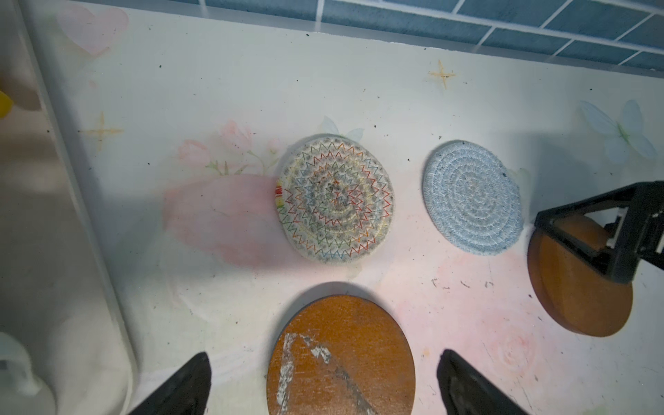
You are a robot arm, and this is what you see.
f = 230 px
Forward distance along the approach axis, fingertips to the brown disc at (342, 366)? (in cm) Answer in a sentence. Counting only the direction the gripper points, the brown disc at (342, 366) is ahead of the jaw tips by 5 cm.
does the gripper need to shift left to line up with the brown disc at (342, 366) no
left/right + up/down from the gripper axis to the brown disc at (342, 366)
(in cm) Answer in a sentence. The alignment correction needed for the brown disc at (342, 366) in the gripper's frame is 1 cm to the right and 8 cm down.
